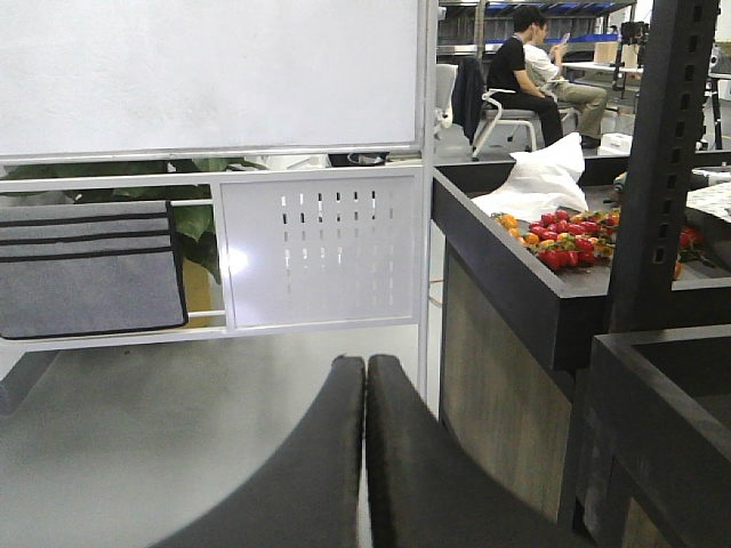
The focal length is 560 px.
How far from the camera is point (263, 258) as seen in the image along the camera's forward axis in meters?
1.259

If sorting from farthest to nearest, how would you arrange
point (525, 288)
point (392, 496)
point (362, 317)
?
point (362, 317) → point (525, 288) → point (392, 496)

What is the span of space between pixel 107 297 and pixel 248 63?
580 mm

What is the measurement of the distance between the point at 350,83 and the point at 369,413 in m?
1.115

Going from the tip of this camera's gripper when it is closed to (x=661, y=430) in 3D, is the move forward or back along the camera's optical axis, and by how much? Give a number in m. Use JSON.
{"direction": "forward", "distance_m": 0.368}

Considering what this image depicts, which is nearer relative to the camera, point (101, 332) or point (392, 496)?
point (392, 496)

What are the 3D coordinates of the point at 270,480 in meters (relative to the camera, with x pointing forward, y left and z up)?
(0.073, 0.012, -0.029)

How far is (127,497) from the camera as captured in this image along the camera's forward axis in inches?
54.42

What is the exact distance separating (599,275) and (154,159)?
0.863 metres

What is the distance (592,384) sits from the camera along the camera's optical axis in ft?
1.963

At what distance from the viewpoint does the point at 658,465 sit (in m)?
0.496

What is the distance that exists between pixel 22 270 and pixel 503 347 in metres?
0.980

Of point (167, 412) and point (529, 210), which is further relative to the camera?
point (167, 412)

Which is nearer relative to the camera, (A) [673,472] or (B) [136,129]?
(A) [673,472]

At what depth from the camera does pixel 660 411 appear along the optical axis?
1.605ft

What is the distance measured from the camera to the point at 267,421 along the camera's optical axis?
1634 millimetres

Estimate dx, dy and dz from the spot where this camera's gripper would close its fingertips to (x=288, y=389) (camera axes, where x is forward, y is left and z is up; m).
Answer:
(1.665, 0.233, -0.390)

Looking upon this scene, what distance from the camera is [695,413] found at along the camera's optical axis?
46.5cm

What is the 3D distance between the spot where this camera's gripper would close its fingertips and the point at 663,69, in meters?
0.531

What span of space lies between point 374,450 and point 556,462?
821 millimetres

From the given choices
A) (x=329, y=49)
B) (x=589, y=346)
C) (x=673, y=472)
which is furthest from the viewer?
(x=329, y=49)

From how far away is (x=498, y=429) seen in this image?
3.471ft

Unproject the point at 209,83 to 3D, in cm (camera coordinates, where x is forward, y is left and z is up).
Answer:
(111.5, 29.9, 33.9)

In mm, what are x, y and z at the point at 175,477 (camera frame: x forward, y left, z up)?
(1436, 469, -557)

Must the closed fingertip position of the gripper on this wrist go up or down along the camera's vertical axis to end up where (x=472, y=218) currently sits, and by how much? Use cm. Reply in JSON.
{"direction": "up", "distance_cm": 9.7}

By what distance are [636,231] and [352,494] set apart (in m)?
0.590

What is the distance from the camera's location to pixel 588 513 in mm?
714
